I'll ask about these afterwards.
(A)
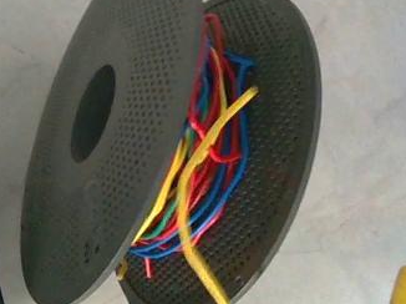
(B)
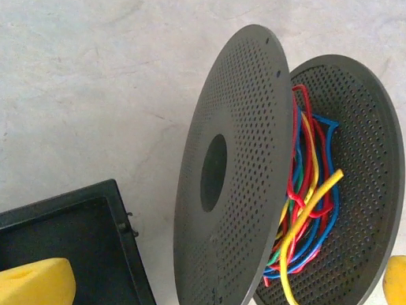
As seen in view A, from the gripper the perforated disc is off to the left.
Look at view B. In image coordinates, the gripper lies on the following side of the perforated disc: left.
